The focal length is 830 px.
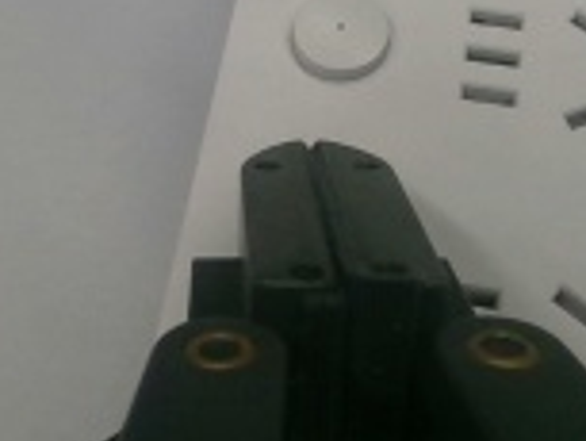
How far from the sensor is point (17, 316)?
142 mm

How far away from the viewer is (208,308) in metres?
0.08

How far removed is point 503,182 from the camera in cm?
12.0

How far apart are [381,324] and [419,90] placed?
5.7cm

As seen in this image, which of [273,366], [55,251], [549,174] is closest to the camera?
[273,366]

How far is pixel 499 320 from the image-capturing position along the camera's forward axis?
0.257 ft

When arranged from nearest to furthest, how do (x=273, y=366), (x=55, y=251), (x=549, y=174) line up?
(x=273, y=366), (x=549, y=174), (x=55, y=251)

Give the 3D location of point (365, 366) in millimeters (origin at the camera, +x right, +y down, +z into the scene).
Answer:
(6, 13, 78)

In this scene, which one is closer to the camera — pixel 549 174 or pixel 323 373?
pixel 323 373

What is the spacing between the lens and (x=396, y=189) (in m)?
0.09

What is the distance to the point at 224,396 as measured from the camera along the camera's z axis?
6.7cm

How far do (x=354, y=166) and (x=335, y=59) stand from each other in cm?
3.3

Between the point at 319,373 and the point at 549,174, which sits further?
the point at 549,174

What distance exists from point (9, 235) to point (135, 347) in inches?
1.22

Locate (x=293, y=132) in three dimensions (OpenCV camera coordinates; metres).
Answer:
(0.000, -0.013, 0.118)

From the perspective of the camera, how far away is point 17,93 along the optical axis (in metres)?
0.16

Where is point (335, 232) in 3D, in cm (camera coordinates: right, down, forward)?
(0.4, 0.1, 8.4)

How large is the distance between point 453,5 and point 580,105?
2.4 centimetres

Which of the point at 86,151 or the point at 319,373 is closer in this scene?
the point at 319,373

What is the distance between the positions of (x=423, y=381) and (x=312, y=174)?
29 millimetres

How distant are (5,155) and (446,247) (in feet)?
0.29

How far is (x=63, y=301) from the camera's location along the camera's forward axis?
5.63 inches

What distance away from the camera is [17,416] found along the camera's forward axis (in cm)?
13.6
